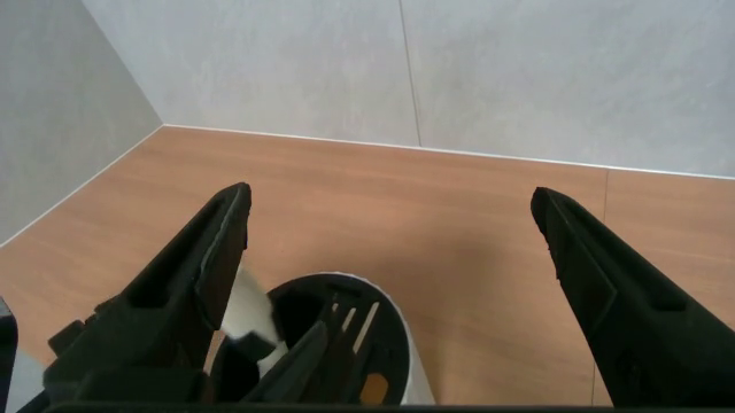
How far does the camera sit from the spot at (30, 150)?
32.6 inches
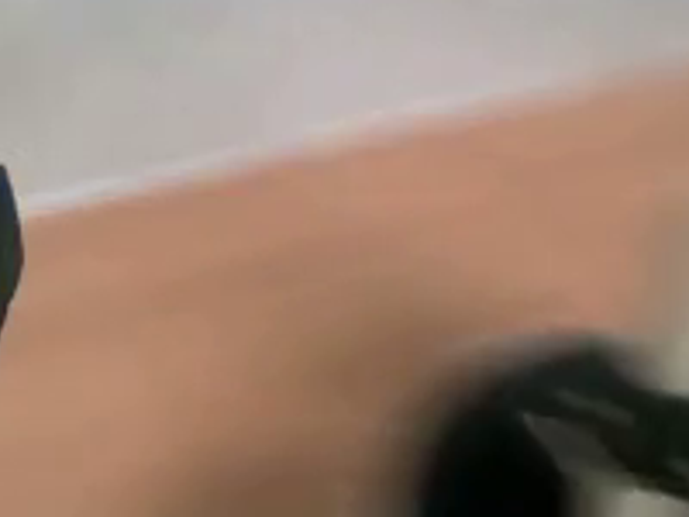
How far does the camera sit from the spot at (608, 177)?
32.3 inches
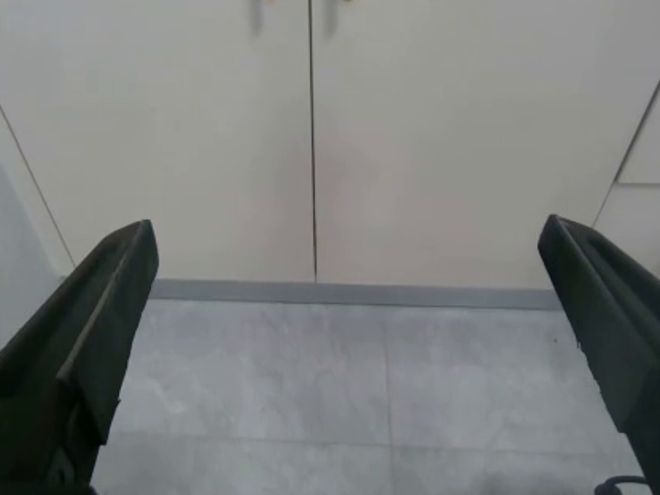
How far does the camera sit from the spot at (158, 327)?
37.6 inches
